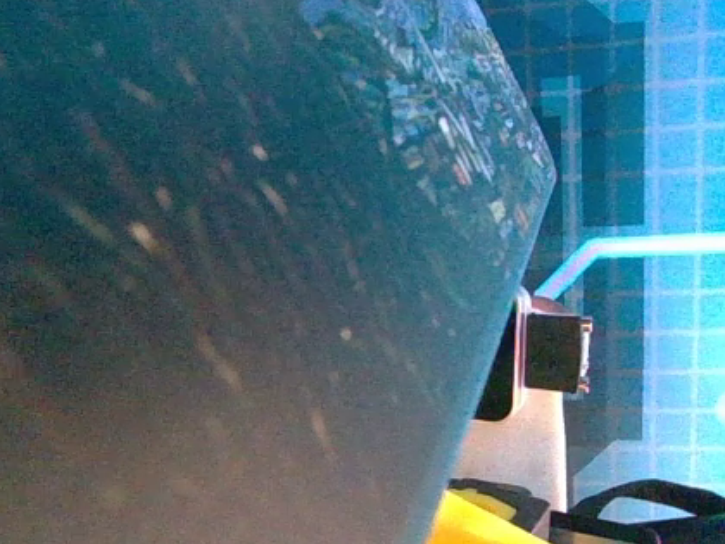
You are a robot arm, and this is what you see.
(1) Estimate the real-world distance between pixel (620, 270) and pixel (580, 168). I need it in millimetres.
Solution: approx 99 mm
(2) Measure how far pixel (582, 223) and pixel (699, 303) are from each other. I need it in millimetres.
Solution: I get 125 mm.
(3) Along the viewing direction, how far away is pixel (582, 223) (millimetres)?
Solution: Its depth is about 621 mm.
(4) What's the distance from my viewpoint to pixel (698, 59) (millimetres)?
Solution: Looks like 582 mm.
